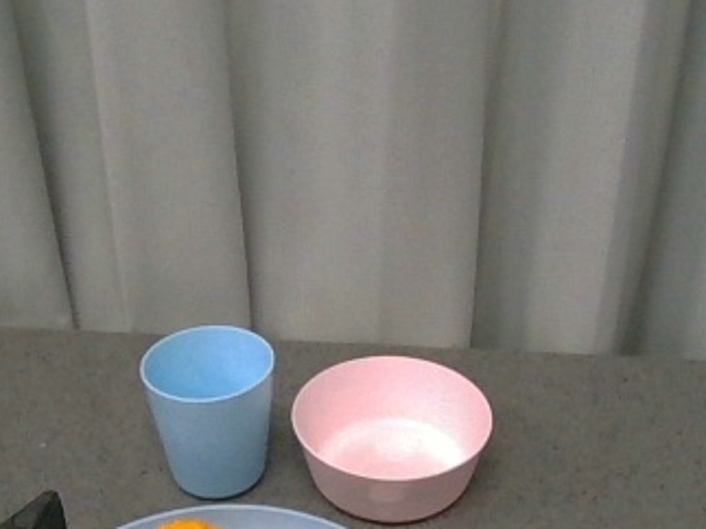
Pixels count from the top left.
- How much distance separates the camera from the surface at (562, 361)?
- 65.6 cm
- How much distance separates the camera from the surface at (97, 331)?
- 69.8 cm
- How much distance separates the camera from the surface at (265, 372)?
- 49.0 cm
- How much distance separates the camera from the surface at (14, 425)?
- 57.9 cm
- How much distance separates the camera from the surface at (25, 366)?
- 64.3 cm
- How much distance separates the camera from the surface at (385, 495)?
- 47.9 cm
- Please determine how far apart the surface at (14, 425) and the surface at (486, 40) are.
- 40.6 cm
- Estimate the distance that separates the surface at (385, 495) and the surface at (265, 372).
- 9.6 cm
